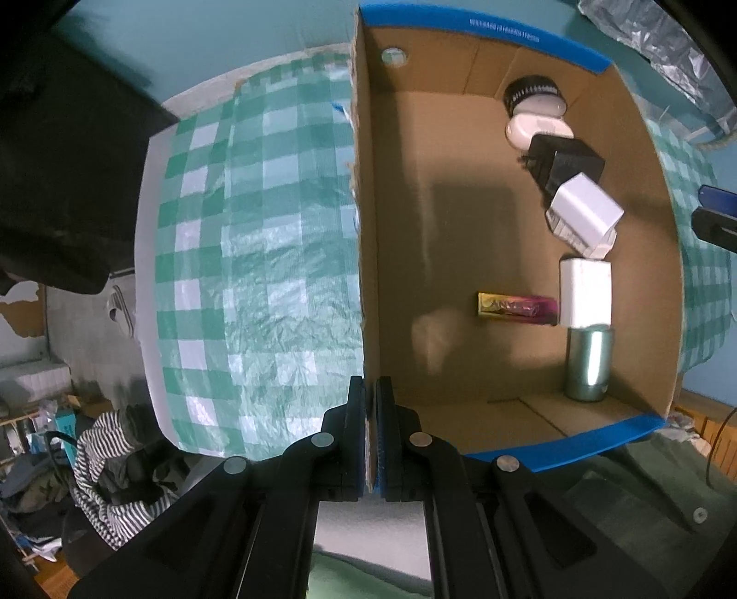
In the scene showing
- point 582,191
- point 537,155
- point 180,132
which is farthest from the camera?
point 180,132

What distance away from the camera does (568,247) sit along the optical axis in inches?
8.15

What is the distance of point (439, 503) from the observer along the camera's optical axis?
0.054 metres

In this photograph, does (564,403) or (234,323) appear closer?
(564,403)

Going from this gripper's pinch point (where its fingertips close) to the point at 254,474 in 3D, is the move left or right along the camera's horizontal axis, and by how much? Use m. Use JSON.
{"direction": "left", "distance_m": 0.032}

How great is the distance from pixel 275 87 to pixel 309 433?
0.348 m

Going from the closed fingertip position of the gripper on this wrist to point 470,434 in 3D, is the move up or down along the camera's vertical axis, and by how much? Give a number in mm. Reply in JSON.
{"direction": "down", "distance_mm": 46}

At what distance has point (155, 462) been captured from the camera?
684 millimetres

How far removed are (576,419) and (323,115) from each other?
333 mm

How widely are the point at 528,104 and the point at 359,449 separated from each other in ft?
0.920

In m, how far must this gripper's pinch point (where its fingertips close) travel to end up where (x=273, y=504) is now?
0.082

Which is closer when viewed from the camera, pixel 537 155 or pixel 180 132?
pixel 537 155

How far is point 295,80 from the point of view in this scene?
0.216m

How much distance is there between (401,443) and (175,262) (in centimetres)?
26.9

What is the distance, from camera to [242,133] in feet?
0.735

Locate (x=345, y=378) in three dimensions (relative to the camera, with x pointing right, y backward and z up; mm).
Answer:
(-17, -227, -56)

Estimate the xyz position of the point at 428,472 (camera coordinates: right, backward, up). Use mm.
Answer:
(17, -68, -45)

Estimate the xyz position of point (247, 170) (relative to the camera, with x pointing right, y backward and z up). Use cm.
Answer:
(-11.3, -22.5, 13.1)

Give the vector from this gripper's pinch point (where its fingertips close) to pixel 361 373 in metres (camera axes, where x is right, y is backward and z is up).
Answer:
(-0.004, -0.096, -0.017)

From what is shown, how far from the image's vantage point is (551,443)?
126 millimetres

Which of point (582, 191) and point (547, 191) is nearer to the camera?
point (582, 191)

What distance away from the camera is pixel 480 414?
0.192 meters

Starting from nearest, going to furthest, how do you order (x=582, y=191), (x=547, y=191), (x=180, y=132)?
(x=582, y=191) → (x=547, y=191) → (x=180, y=132)

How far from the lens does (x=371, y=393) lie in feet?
0.407

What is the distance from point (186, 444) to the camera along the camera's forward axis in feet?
0.787

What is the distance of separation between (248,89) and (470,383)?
1.233ft

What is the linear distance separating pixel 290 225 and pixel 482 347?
18.9cm
